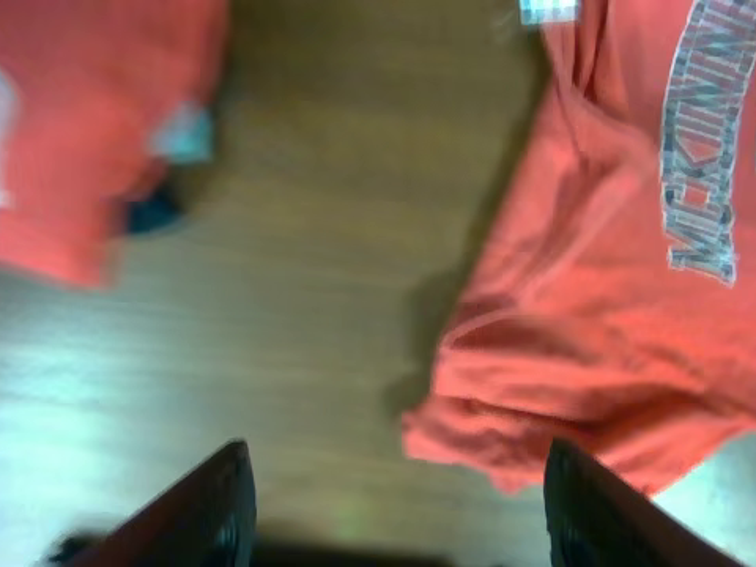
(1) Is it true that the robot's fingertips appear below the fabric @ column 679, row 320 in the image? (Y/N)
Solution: Y
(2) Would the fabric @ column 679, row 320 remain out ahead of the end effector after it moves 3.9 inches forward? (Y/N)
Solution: Y
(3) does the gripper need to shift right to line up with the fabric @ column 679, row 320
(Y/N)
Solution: Y
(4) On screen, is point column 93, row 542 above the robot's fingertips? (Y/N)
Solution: N
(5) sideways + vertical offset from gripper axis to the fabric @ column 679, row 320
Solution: right 6.9 inches, down 3.5 inches
